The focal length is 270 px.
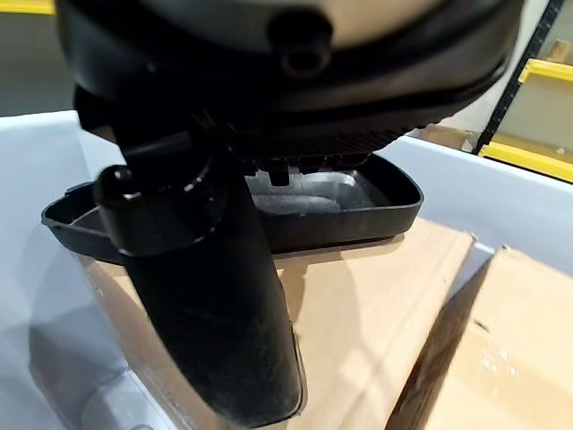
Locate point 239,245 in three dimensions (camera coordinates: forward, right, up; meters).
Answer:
(0.060, -0.010, -0.004)

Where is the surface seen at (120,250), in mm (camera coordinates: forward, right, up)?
(54, -33, -5)

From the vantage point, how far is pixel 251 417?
0.081 m

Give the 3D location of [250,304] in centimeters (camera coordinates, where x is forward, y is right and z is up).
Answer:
(6.5, -0.8, -1.8)

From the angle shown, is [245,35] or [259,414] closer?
[245,35]

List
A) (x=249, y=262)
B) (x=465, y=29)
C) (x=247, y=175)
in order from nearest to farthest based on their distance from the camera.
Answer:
(x=465, y=29) < (x=249, y=262) < (x=247, y=175)

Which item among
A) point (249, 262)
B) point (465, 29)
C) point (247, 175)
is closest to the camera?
point (465, 29)

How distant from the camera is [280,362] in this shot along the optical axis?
7.6 cm

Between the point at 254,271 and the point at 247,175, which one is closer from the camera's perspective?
the point at 254,271

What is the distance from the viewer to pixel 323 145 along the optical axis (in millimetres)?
67

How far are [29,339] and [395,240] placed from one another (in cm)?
33.8

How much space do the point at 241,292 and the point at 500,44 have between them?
66 mm

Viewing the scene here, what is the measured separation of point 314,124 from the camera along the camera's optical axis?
0.054m

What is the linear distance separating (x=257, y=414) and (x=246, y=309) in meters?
0.039

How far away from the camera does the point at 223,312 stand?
0.062m

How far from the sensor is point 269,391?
3.04 inches

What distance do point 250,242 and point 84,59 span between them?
44 mm

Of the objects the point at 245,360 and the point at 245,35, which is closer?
the point at 245,35

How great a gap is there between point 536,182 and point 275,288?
291mm

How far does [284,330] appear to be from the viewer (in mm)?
75

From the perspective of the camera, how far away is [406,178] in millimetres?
241

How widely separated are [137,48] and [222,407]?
0.281 feet

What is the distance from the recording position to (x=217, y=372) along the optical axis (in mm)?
69
